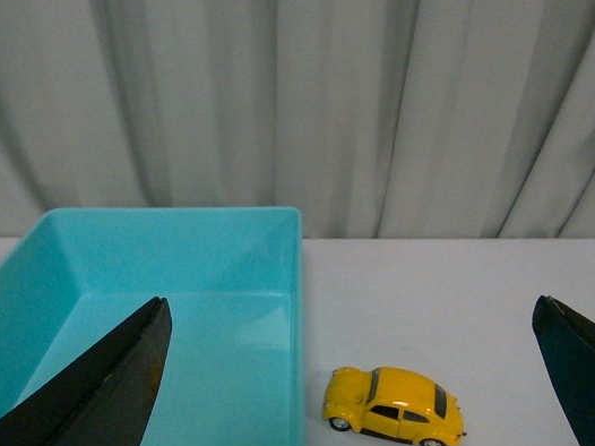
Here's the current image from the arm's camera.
The forward offset of the turquoise bin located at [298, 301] from the gripper's fingertips along the approach axis is 169 millimetres.
From the end effector fingertips to the yellow beetle toy it is 264 millimetres.
Lining my fingers up with the turquoise bin takes a sideways move of 14 millimetres to the left.
The TCP, moving up or down in the tool frame to center on the turquoise bin, needs to go 152 millimetres down.
